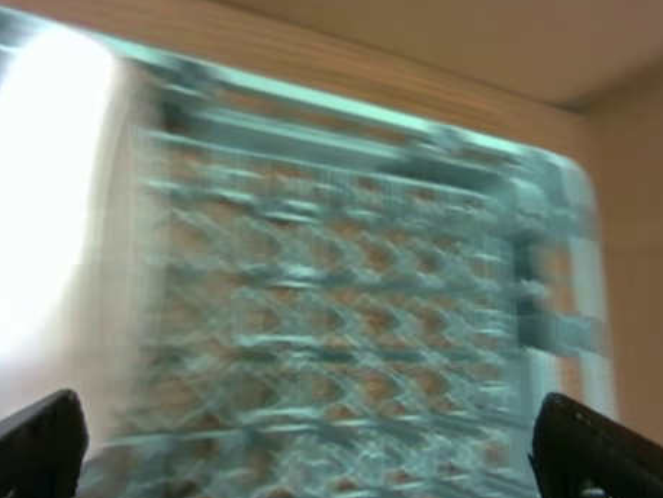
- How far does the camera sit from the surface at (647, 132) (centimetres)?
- ~51.2 cm
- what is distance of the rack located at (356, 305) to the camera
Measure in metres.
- ~0.381 m
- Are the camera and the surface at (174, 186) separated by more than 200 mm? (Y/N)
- Y
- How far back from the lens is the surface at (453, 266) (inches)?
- ~16.9 in
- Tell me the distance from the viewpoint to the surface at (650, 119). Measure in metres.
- ~0.510 m
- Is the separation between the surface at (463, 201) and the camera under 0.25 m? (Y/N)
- N
